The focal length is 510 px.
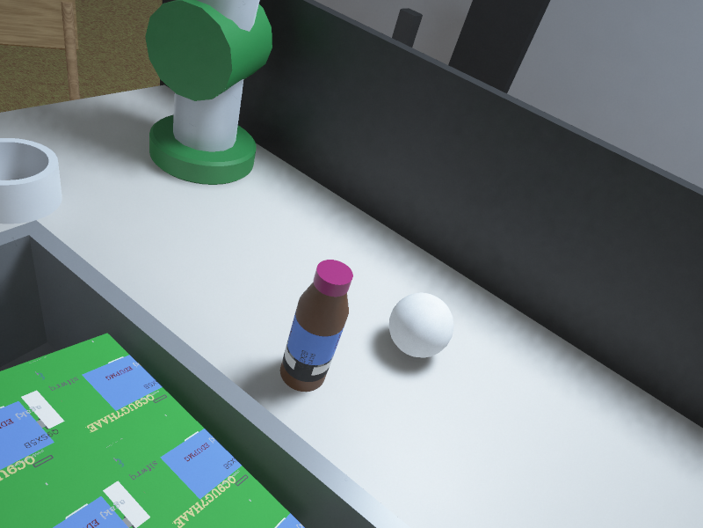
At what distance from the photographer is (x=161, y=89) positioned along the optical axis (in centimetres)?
85.3

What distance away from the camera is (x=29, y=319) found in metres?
0.404

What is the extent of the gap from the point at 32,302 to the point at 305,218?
13.72 inches

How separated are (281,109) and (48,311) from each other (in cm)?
44.9

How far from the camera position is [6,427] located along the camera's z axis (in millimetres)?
241

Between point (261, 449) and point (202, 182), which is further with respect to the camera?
point (202, 182)

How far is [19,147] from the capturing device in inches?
22.19

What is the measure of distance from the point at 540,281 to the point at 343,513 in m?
0.421

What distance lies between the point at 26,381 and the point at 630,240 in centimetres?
54.3

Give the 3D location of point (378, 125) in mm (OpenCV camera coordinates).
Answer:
(35, -179, 657)

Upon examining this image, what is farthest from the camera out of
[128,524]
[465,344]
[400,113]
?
[400,113]

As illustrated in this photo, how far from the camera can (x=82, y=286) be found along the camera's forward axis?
0.348m

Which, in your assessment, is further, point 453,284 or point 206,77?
point 453,284

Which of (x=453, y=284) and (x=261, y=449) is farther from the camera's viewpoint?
(x=453, y=284)

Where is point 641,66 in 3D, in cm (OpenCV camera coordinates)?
(133.3, -90.8, 233.7)

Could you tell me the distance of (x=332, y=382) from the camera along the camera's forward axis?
1.588ft

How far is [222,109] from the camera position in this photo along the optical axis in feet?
2.116

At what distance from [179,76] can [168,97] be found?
0.875 feet

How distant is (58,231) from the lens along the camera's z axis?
0.541 metres

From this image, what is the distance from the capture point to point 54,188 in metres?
0.549

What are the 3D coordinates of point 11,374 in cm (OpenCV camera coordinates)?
(-17.7, 5.7, 26.5)

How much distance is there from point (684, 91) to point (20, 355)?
8.551ft

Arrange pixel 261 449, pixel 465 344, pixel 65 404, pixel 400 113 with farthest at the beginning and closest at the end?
pixel 400 113 → pixel 465 344 → pixel 261 449 → pixel 65 404
